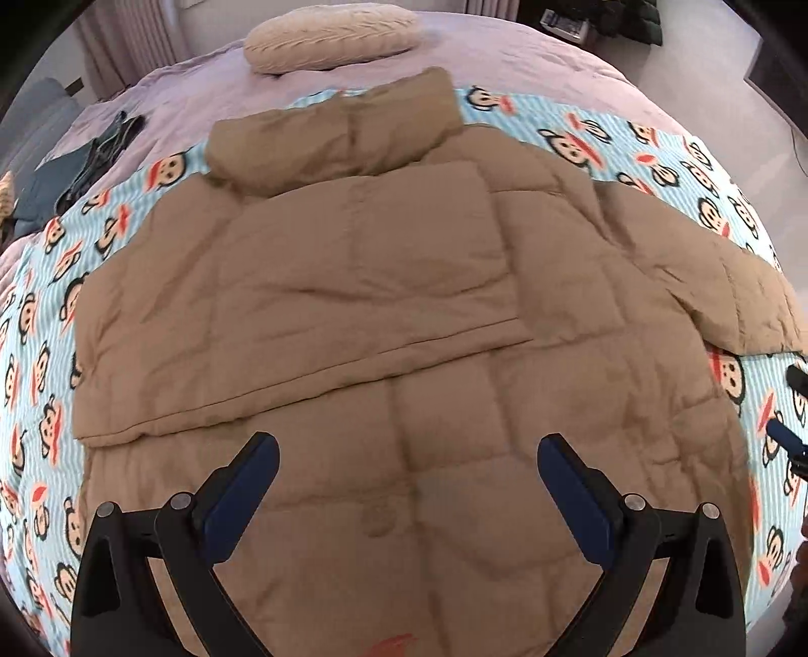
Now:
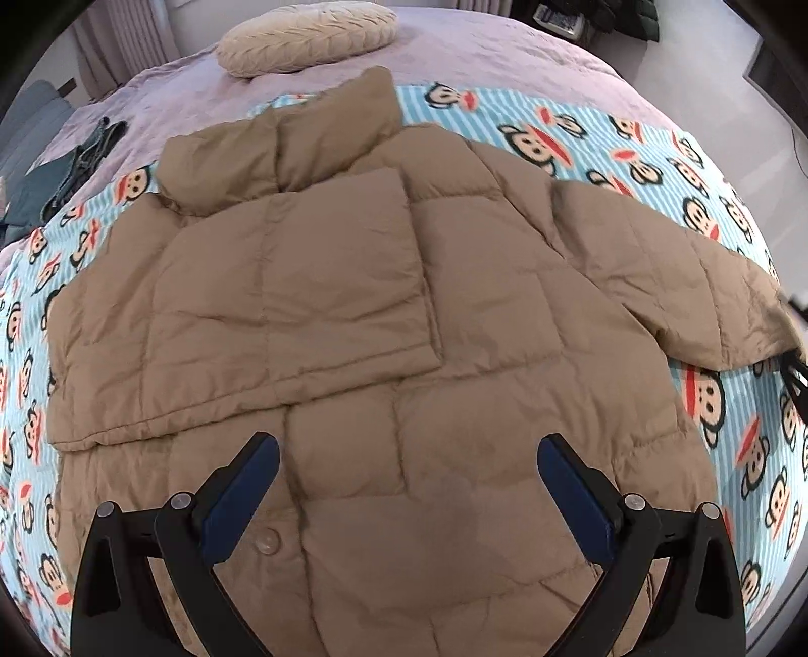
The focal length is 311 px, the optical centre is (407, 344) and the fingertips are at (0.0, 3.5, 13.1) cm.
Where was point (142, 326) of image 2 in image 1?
[205, 304]
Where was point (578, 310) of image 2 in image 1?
[634, 292]
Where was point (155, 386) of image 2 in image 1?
[230, 364]
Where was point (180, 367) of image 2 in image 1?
[264, 342]
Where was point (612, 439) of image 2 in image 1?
[670, 398]
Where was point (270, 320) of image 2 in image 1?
[370, 294]
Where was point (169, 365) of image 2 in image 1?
[248, 341]
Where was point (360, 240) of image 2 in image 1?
[454, 221]
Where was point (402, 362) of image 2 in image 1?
[500, 333]
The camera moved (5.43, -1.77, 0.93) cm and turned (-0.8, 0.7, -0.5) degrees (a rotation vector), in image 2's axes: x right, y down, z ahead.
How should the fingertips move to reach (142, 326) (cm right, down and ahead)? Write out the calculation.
Match in image 1: (205, 304)
Lens distortion: too large to triangulate
Estimated depth: about 16.1 cm
Right of the camera: about -18.8 cm
Down from the camera: about -1.3 cm
Offset = (right, down, depth) - fingertips = (-18.8, -1.3, 16.1) - (0.0, 3.5, 13.1) = (-18.8, -4.8, 3.0) cm
Would the fingertips close on that exact spot? no
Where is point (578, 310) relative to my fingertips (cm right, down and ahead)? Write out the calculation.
Match in image 1: (634, 292)
Lens distortion: too large to triangulate
Estimated depth: about 16.7 cm
Right of the camera: about 10.4 cm
Down from the camera: about -2.1 cm
Offset = (right, down, depth) - fingertips = (10.4, -2.1, 16.7) - (0.0, 3.5, 13.1) = (10.4, -5.6, 3.6) cm
Would the fingertips close on that exact spot? no
